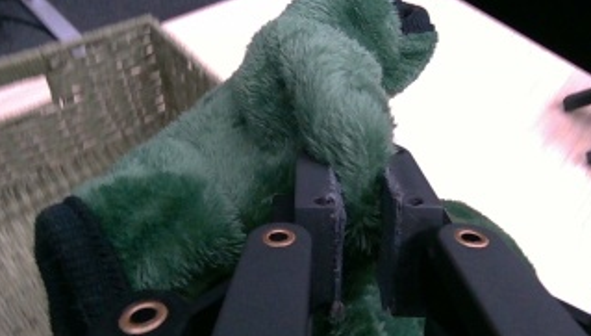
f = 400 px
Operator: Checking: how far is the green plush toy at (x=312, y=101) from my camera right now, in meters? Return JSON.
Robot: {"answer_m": 0.093}
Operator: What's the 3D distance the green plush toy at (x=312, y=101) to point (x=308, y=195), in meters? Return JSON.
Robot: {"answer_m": 0.024}
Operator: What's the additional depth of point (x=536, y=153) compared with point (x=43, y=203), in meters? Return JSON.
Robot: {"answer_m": 0.130}
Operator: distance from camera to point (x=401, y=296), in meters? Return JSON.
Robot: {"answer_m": 0.080}
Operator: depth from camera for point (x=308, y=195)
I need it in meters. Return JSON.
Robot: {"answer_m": 0.081}
